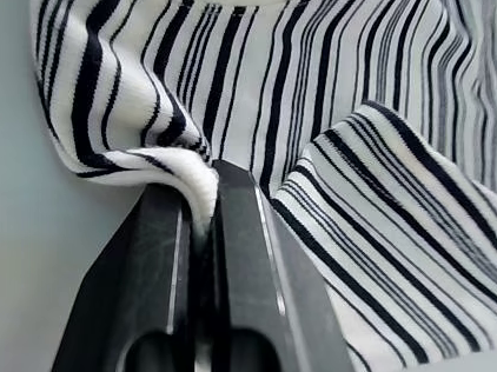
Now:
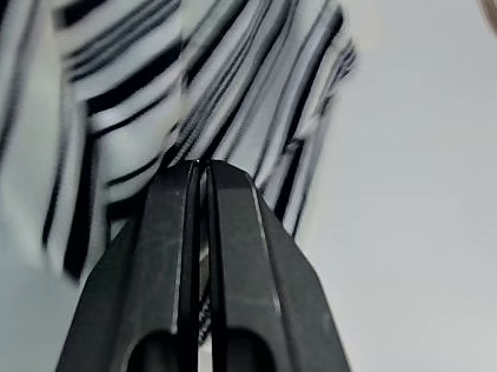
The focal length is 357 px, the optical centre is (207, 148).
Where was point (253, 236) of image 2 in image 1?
on the gripper
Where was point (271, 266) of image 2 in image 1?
on the gripper
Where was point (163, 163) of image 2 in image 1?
moved
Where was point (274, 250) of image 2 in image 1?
on the gripper
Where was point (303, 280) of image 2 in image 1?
on the gripper
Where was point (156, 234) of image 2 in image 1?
on the gripper
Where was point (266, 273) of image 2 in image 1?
on the gripper
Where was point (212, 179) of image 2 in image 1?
on the gripper
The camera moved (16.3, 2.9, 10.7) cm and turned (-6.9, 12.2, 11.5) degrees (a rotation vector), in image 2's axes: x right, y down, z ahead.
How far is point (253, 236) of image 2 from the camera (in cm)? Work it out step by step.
Match in image 1: it moves with the camera, so can't triangulate
Depth by eye ≈ 6.6 cm
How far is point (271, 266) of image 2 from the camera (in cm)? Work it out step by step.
Match in image 1: it moves with the camera, so can't triangulate
Depth by eye ≈ 6.2 cm
